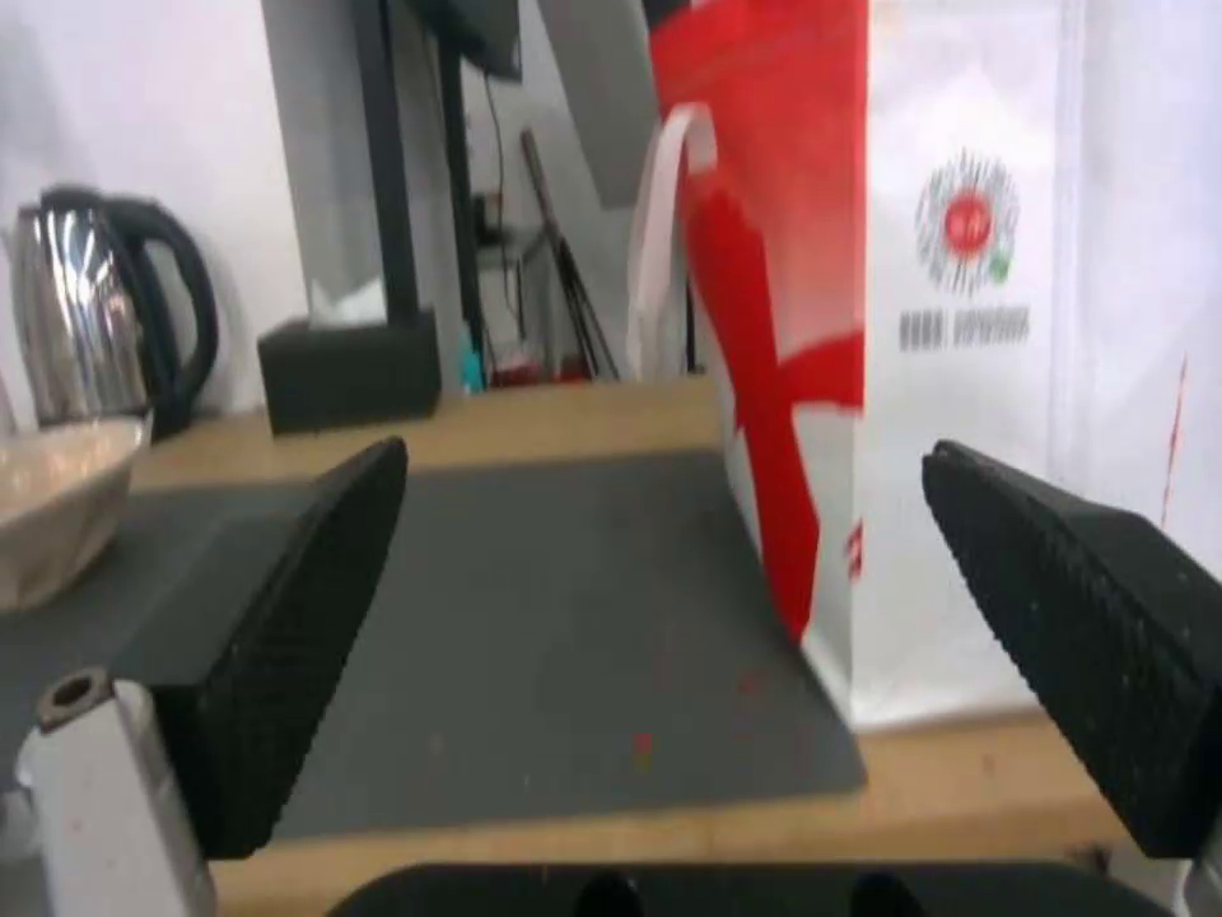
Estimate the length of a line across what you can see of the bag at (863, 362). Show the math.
Physical size ≈ 22.8 cm
Edge pixels: (628, 358), (1068, 366)
Size in pixels = √((1068 - 628)² + (366 - 358)²) = 440 px
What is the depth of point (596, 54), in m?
1.733
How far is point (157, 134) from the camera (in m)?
0.799
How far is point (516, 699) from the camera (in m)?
0.358
